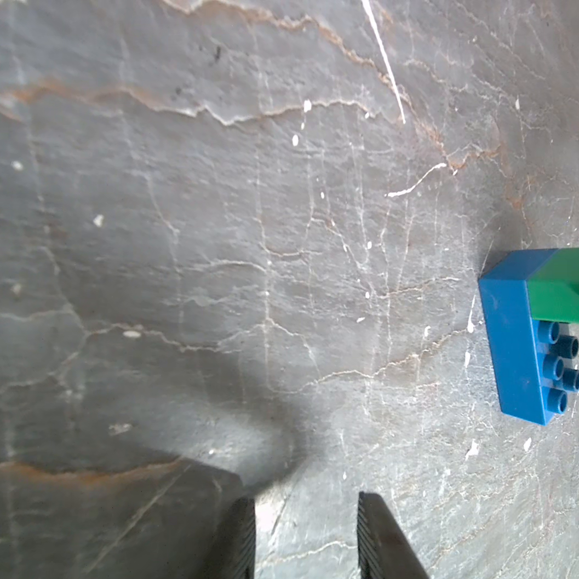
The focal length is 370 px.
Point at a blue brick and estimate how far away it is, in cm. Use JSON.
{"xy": [518, 349], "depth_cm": 15.1}
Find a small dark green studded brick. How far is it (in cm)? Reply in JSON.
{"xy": [558, 298], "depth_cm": 13.4}
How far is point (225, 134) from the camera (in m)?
0.087
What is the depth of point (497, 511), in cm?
17.6
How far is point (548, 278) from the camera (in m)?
0.135
